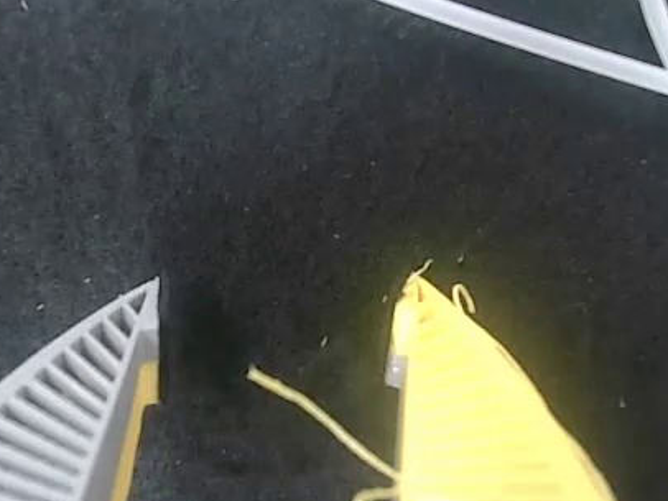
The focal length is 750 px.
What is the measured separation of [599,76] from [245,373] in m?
0.079

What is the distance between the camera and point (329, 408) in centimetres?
13.6

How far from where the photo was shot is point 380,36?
0.417 feet

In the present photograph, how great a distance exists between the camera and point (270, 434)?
0.135 m

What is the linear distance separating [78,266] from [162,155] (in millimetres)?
25

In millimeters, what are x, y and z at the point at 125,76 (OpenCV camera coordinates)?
(-35, -30, 123)

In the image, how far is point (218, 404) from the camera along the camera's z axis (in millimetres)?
133

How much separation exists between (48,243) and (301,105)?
5.0 cm

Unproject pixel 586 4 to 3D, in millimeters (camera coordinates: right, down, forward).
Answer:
(42, -42, 130)

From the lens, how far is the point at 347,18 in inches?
4.96

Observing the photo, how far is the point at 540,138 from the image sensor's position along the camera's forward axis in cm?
13.3

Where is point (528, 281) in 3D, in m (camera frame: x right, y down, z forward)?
(0.034, 0.005, 0.136)

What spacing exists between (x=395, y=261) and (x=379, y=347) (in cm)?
1.5

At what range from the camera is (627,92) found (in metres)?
0.133

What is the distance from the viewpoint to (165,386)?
132 mm

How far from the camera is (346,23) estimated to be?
0.413ft

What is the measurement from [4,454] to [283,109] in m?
0.072

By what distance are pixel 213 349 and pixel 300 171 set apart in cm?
3.5
